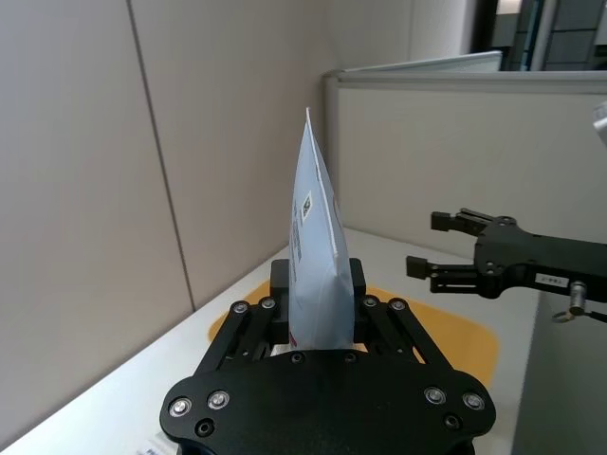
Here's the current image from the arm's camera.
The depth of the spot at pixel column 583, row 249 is 28.6 cm.
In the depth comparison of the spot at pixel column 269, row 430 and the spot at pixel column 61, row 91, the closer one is the spot at pixel column 269, row 430.
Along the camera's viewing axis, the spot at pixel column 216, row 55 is 56.6 cm out.
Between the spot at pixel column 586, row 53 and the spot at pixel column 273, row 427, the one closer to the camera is the spot at pixel column 273, row 427.
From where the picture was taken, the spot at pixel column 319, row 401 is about 10.8 cm away.
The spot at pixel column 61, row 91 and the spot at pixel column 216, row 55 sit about 23.8 cm from each other.
